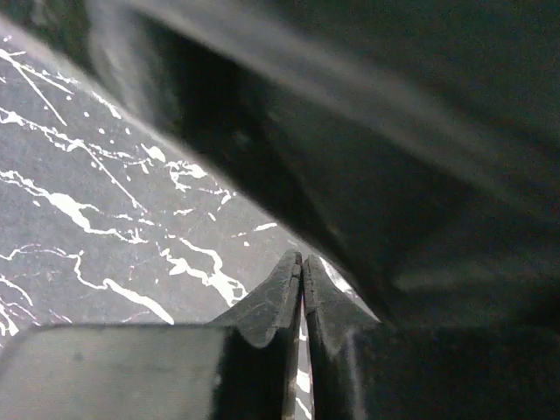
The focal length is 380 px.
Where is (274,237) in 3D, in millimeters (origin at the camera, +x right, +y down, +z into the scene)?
(-2, 14, 188)

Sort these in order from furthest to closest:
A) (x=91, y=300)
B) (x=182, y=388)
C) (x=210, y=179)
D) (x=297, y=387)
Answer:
(x=91, y=300) > (x=297, y=387) > (x=210, y=179) > (x=182, y=388)

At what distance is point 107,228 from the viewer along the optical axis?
216 mm

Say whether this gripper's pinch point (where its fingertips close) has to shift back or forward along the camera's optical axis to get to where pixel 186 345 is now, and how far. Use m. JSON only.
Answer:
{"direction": "back", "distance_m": 0.116}

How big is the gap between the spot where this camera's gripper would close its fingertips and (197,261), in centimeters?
7.8

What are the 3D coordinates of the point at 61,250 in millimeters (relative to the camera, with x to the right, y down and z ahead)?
(-129, 24, 232)

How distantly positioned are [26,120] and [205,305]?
13.5 cm

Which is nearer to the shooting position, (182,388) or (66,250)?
(182,388)

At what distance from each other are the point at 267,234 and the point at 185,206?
0.04m

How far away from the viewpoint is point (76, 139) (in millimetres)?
200

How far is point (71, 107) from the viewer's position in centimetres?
19.4

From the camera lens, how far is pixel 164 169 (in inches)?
7.53

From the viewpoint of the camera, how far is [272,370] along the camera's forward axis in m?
0.05

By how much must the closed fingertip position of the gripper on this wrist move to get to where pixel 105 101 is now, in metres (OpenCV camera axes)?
(-0.092, -0.071, 0.039)

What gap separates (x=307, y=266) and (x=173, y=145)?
0.325 feet

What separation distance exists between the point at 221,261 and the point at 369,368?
0.17 metres

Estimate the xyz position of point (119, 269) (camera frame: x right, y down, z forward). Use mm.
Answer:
(-92, 34, 224)

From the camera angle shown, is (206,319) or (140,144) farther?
(206,319)

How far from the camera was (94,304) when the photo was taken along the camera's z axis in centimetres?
24.0

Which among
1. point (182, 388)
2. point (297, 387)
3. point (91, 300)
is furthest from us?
point (91, 300)

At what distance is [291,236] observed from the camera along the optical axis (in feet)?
0.61

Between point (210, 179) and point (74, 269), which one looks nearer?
point (210, 179)

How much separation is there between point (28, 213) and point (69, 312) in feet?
0.23

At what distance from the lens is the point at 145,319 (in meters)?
0.23

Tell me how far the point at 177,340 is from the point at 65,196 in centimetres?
21.3

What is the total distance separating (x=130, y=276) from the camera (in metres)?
0.22

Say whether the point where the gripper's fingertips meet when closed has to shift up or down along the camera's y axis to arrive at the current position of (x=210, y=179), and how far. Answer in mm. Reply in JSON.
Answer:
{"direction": "up", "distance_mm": 34}
